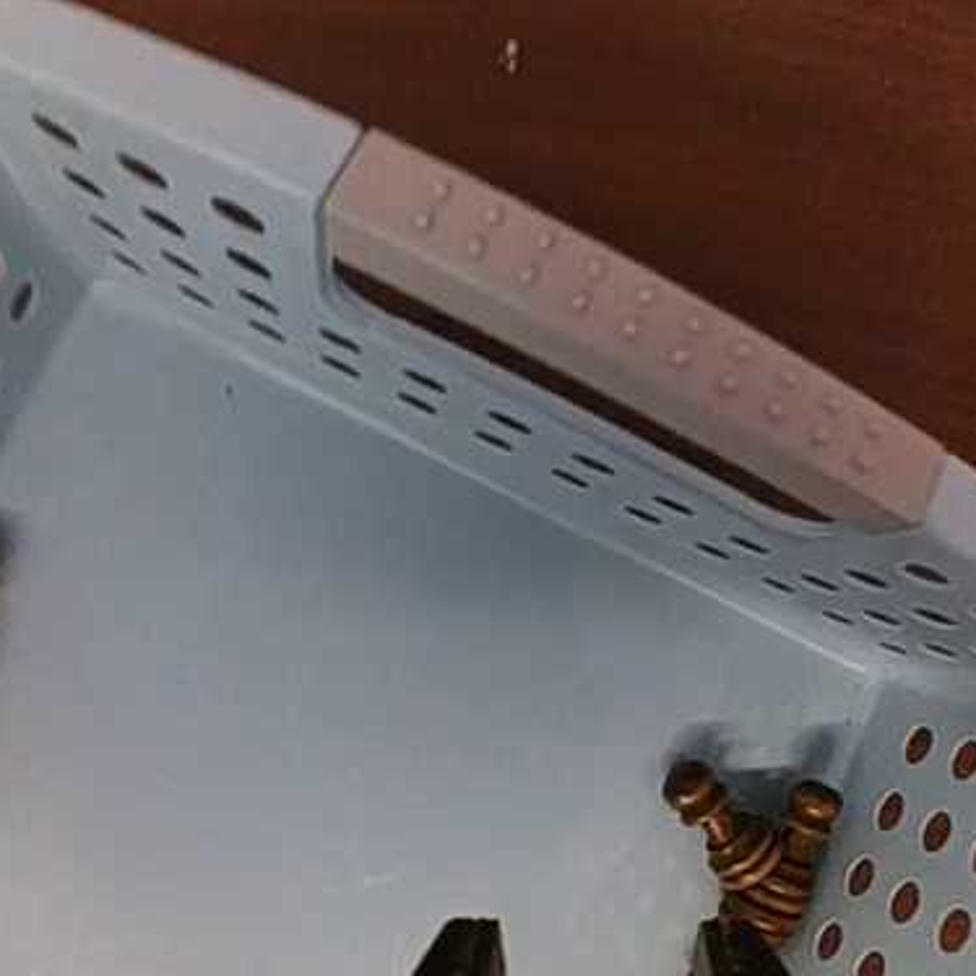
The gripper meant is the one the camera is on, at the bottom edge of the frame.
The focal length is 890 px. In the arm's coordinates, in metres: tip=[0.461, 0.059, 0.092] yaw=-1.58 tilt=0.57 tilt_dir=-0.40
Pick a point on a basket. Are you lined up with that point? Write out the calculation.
Basket: at (368, 628)
Spot straight below the gripper: (505, 808)
Gap right in the picture ≈ -0.026 m
Gap up in the picture ≈ 0.037 m
Picture right, in the arm's axes = (cos(yaw), sin(yaw)) = (cos(-1.58), sin(-1.58)) = (-0.009, -1.000)
Picture up, in the arm's axes = (-sin(yaw), cos(yaw)) = (1.000, -0.009)
Move = gap right × picture right + gap up × picture up = -0.026 × (-0.009, -1.000) + 0.037 × (1.000, -0.009) = (0.037, 0.026) m
Target = tip + move = (0.461, 0.059) + (0.037, 0.026) = (0.498, 0.085) m
Length of the move = √(0.037² + 0.026²) = 0.045 m
Lined up (within 0.02 m)? 0.045 ≥ 0.02, so no
